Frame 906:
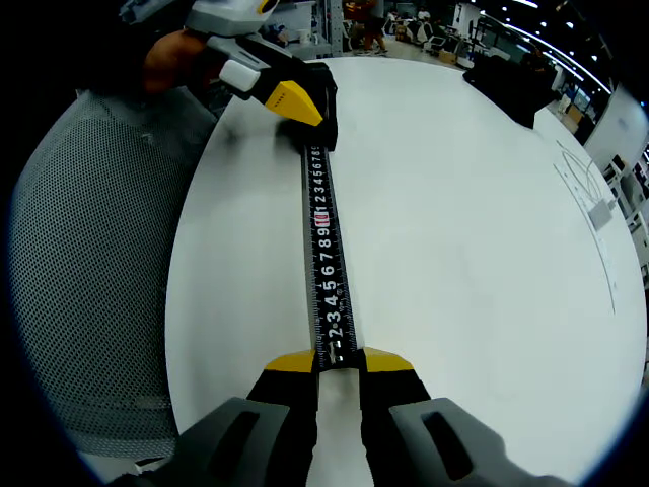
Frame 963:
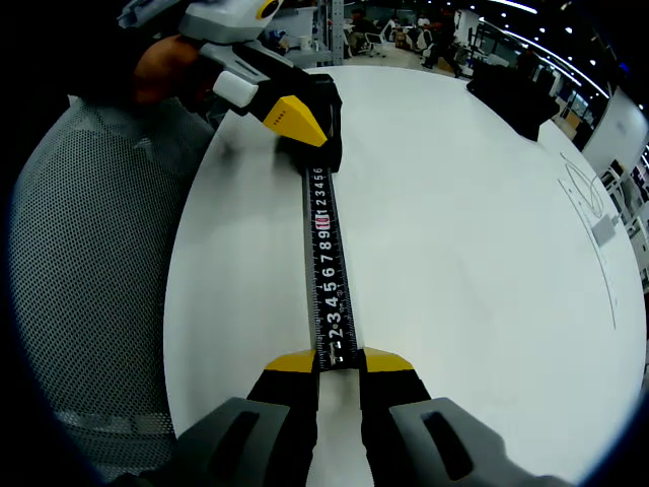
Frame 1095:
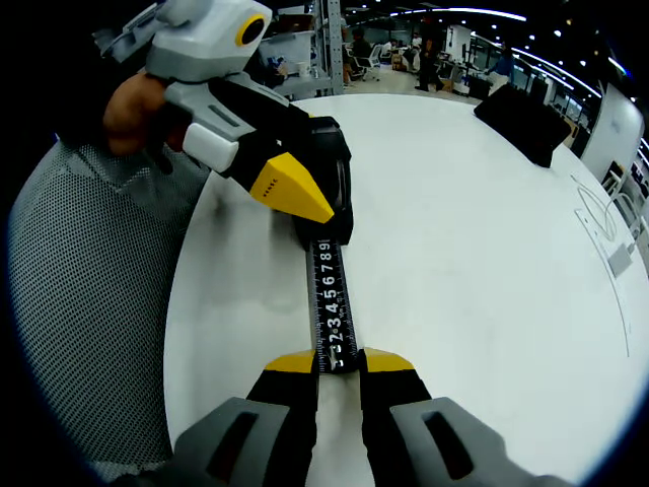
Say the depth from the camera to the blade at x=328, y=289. The depth is 137 mm.
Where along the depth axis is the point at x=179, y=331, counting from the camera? About 134 mm from the camera.
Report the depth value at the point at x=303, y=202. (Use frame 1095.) 121 mm.
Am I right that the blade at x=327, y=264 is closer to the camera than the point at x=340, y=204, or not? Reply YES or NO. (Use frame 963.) YES
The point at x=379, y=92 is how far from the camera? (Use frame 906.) Around 273 mm.
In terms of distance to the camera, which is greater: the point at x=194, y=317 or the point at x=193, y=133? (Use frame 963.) That's the point at x=193, y=133.
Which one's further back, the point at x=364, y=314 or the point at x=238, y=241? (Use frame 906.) The point at x=238, y=241, I'd say.
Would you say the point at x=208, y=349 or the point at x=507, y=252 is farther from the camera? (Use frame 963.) Looks like the point at x=507, y=252.
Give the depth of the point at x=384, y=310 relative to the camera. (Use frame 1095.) It's roughly 139 mm from the lens.
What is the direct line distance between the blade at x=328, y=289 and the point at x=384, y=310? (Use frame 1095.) Estimated: 42 mm.
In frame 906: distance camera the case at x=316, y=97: I'd say 155 mm.
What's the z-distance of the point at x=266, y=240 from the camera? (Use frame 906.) About 162 mm.
